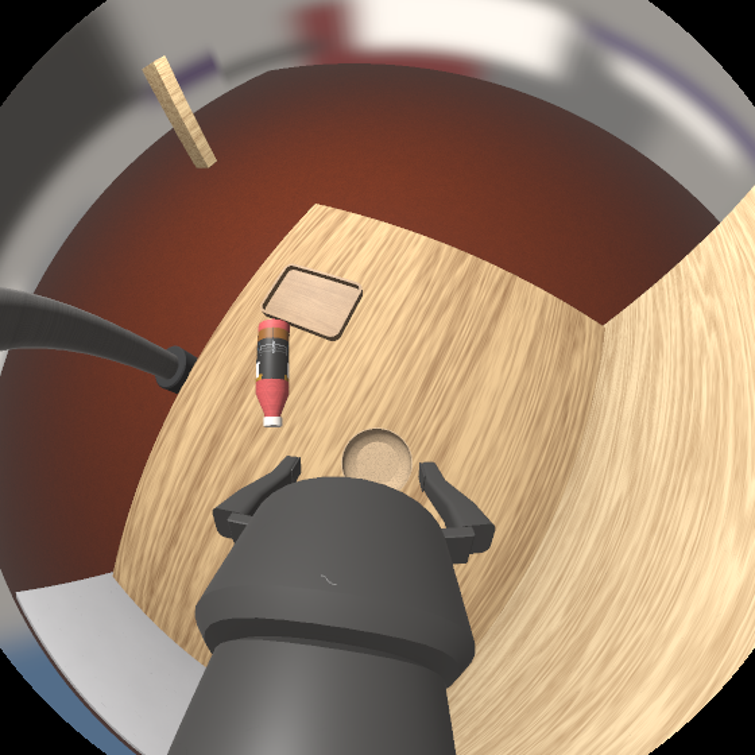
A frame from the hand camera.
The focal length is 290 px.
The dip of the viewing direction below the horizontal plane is 73°.
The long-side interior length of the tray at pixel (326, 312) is 158 millimeters.
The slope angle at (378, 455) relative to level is 0°.
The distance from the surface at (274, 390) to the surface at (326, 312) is 171 millimeters.
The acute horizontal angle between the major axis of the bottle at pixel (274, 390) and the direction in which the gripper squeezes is 83°.
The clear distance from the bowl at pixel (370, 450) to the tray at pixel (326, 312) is 162 millimeters.
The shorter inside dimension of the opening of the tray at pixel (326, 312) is 104 millimeters.
